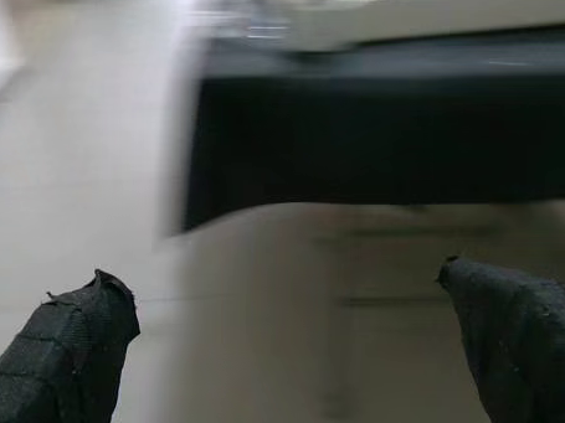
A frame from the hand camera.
Of pixel (492, 319) and pixel (201, 133), the lower depth value goes to pixel (492, 319).
Taking depth into account, pixel (545, 319) and pixel (35, 376) are 73mm apart.
Relative to the camera, pixel (545, 319) sits at a depth of 74mm.
From the viewpoint of this photo, pixel (529, 320) is 77mm away.
